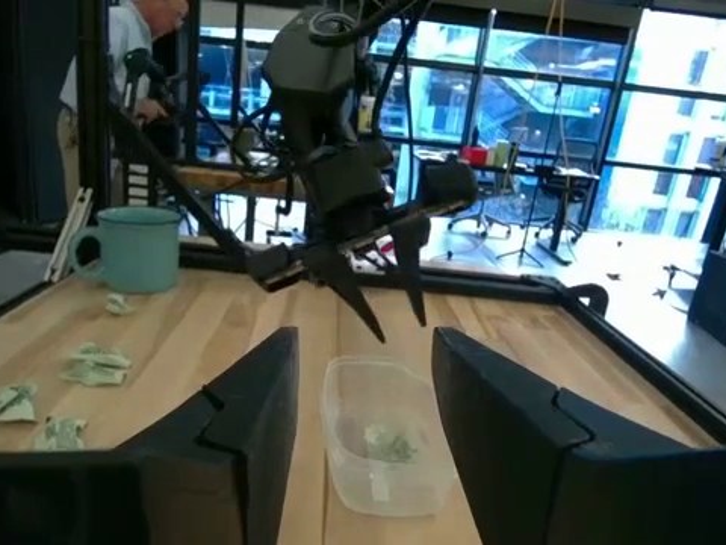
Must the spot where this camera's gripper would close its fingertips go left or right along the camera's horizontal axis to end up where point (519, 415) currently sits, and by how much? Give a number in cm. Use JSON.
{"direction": "right", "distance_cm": 1.8}

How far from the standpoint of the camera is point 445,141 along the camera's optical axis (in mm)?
4261

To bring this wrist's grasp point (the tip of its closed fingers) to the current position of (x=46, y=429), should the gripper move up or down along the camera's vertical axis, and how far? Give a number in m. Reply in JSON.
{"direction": "down", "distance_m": 0.098}

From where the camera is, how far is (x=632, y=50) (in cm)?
415.2

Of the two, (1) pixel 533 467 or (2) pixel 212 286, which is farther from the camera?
(2) pixel 212 286

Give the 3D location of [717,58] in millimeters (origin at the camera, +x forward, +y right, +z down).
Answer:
(4150, 2858, -1731)

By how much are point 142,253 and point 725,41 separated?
200.25 inches

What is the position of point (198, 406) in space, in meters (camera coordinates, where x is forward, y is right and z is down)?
(0.070, -0.024, 0.019)

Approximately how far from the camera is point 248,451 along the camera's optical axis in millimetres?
64

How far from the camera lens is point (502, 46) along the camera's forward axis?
414.6cm

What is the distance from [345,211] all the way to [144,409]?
0.229 m

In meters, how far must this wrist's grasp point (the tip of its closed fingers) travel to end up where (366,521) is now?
0.251

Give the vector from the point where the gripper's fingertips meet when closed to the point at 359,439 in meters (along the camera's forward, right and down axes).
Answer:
(0.283, -0.007, 0.114)

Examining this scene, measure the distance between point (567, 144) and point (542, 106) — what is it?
0.388m

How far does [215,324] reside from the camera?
561 mm

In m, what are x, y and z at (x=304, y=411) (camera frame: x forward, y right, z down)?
(0.424, -0.051, 0.119)

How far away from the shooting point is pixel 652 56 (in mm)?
4177

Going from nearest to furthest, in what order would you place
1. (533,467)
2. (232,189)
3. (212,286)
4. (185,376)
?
(533,467)
(185,376)
(212,286)
(232,189)

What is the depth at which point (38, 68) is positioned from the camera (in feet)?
9.091

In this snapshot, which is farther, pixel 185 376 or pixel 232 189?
pixel 232 189

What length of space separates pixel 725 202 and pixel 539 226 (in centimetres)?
136.8

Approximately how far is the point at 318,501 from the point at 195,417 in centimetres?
29.3

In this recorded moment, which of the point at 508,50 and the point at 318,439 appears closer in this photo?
the point at 318,439

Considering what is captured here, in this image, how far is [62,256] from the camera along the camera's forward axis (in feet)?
2.072

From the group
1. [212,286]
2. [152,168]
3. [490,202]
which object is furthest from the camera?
[490,202]

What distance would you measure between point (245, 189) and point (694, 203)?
4.154 metres

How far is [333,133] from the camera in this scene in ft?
1.199
